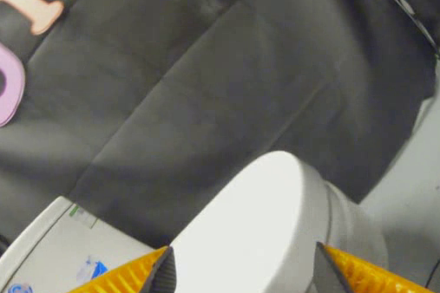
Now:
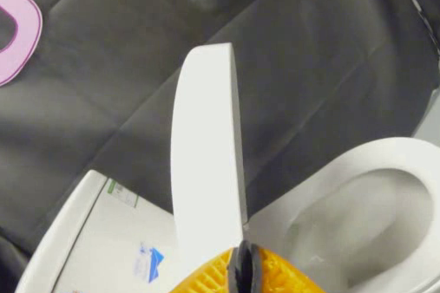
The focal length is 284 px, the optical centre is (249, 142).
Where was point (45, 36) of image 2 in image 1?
[28, 85]
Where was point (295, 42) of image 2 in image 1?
[251, 66]
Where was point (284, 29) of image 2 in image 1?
[238, 54]
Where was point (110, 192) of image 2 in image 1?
[72, 214]
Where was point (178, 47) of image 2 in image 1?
[136, 84]
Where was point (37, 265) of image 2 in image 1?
[1, 263]
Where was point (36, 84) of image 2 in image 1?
[27, 125]
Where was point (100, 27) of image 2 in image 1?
[69, 73]
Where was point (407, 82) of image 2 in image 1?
[389, 95]
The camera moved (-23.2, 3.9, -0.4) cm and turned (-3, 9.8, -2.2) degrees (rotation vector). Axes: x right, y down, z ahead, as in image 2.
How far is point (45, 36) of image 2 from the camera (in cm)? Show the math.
Match in image 1: (28, 85)
Lens distortion: too large to triangulate
Depth by eye ≈ 48.2 cm
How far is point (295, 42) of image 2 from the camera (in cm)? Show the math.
Match in image 1: (251, 66)
Lens distortion: too large to triangulate
Depth by eye ≈ 71.2 cm
